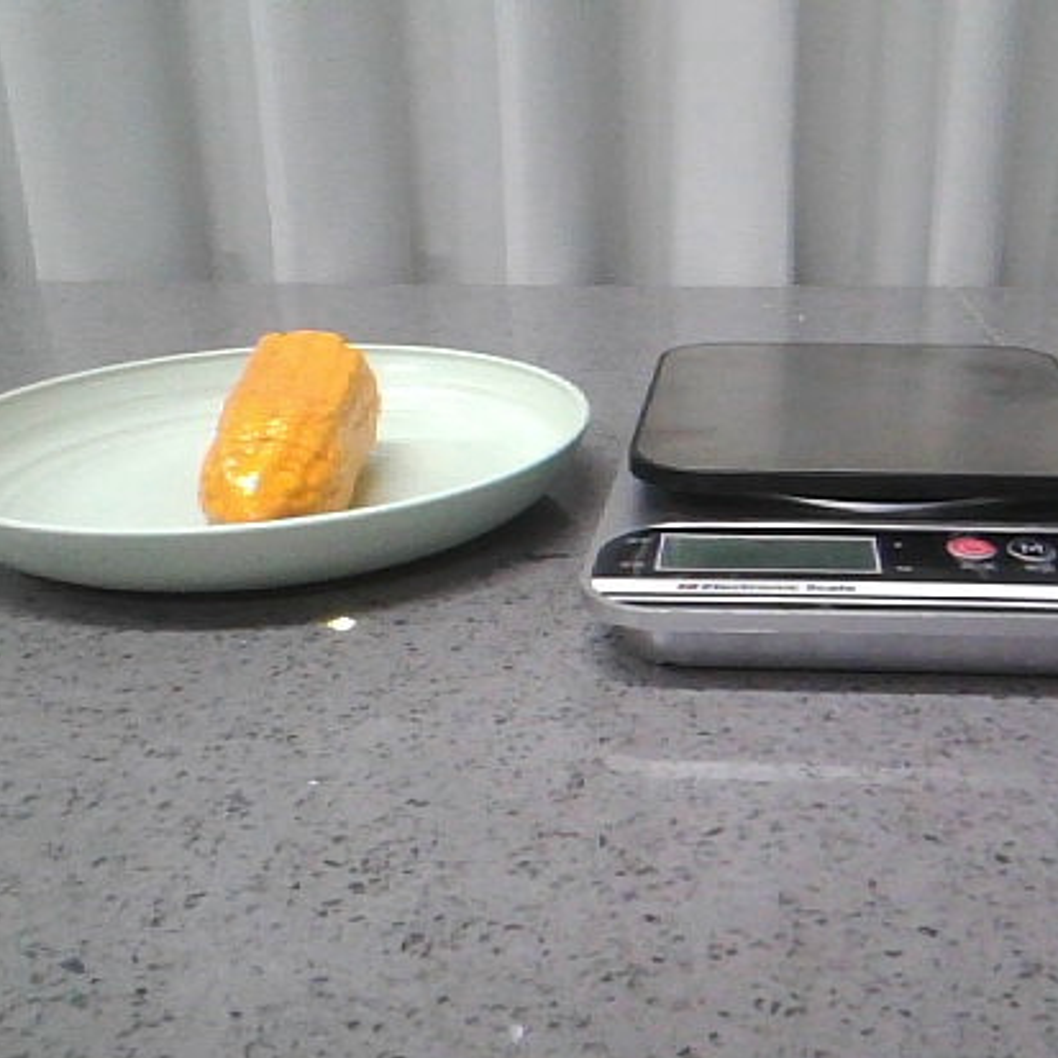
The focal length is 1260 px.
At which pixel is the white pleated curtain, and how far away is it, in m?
(42, 142), 0.735 m
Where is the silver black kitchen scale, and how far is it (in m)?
(872, 508), 0.331 m
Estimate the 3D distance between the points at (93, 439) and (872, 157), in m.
0.539
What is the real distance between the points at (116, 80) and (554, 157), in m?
0.263
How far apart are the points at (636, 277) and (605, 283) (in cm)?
2.6
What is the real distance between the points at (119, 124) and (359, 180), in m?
0.144
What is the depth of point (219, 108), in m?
0.808
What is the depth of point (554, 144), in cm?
74.2
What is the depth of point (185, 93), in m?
0.797
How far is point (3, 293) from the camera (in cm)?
85.1
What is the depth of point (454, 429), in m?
0.463
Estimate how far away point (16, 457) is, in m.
0.409
